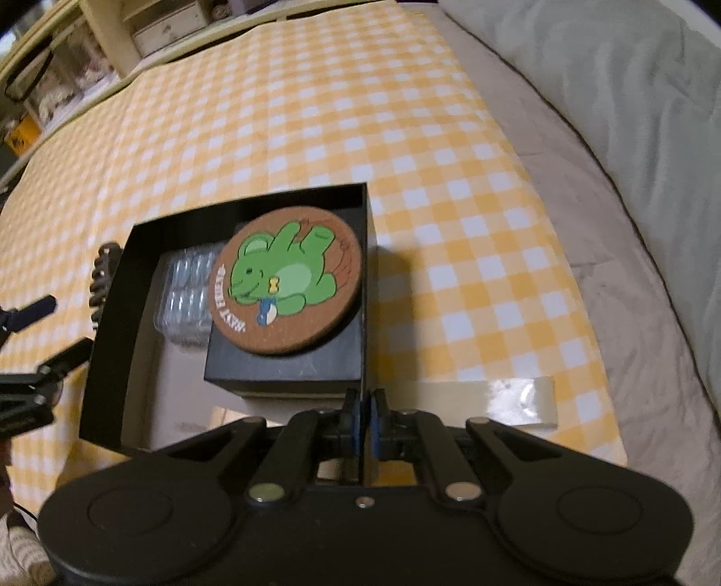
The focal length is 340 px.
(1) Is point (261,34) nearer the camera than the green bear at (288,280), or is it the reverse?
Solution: green bear at (288,280)
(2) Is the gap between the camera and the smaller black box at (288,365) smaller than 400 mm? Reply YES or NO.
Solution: YES.
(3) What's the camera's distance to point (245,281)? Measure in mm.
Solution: 192
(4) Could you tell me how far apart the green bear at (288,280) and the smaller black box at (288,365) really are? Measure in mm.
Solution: 49
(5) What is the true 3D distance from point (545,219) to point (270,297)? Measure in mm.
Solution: 230
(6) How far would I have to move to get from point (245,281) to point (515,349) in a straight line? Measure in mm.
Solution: 183
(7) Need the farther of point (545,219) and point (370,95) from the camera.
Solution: point (370,95)
